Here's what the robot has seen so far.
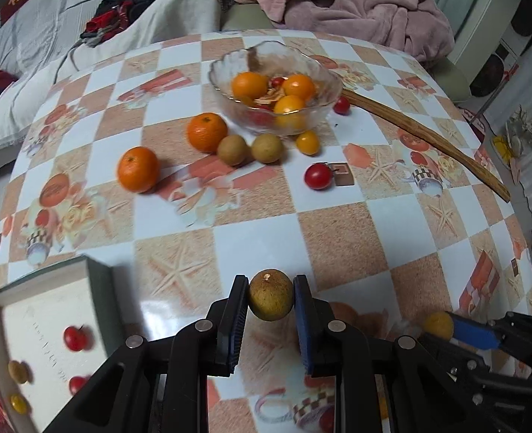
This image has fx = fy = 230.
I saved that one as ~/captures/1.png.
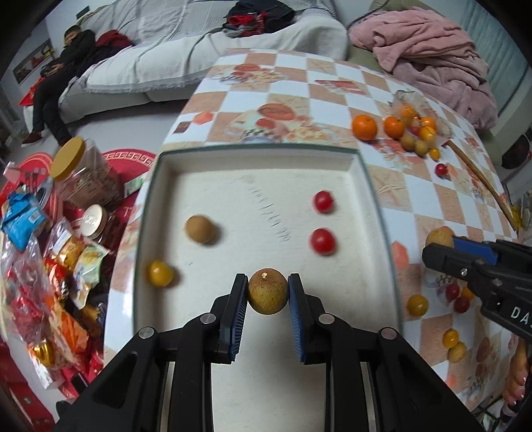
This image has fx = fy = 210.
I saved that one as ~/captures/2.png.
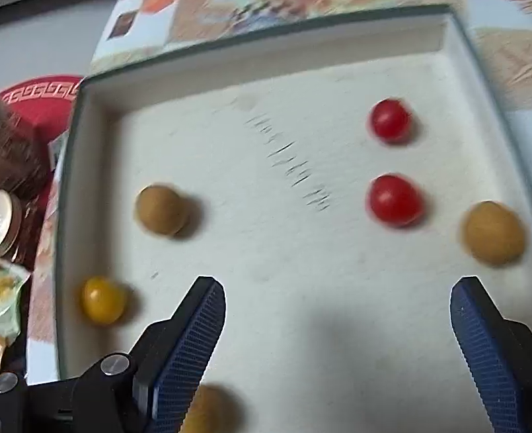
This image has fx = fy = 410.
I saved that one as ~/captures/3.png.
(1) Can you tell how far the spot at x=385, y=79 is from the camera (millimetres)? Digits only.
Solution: 203
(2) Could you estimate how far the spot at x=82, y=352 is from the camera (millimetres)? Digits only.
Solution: 172
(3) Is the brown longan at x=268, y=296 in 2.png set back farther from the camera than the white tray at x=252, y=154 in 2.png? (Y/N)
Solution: N
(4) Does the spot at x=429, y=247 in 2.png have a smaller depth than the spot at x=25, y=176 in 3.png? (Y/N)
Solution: Y
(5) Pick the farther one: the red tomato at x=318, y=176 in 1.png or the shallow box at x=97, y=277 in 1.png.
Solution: red tomato
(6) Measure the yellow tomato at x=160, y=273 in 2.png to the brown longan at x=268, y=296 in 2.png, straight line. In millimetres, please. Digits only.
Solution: 97
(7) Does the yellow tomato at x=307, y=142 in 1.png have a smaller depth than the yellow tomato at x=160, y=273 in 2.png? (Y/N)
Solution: N
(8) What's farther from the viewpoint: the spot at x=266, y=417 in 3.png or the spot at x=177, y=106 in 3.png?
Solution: spot at x=177, y=106 in 3.png
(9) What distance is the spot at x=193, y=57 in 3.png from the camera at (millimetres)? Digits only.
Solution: 201
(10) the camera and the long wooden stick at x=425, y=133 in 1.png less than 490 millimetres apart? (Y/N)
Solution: Y
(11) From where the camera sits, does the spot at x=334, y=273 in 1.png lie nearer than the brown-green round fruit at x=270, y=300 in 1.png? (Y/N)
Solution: N
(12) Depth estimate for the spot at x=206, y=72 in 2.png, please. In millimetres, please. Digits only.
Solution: 688
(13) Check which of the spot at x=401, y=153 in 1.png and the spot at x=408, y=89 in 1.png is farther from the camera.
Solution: spot at x=408, y=89 in 1.png
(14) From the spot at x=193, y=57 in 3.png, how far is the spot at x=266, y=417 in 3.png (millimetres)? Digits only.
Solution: 177
